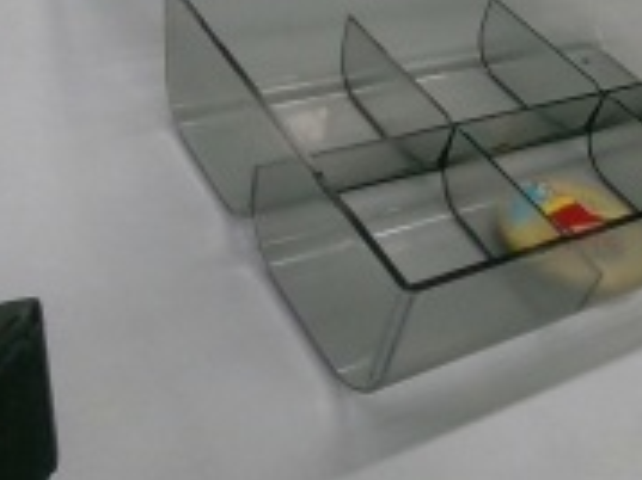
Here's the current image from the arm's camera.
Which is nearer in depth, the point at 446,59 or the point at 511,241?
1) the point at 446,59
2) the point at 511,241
2
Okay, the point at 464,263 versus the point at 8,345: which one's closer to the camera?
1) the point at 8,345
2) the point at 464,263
1
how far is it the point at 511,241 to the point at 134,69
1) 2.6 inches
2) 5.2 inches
2
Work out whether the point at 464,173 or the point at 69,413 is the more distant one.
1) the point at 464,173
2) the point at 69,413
1
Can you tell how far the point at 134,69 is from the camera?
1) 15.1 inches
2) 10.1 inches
2
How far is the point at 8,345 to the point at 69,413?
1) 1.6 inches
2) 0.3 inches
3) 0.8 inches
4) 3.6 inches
4
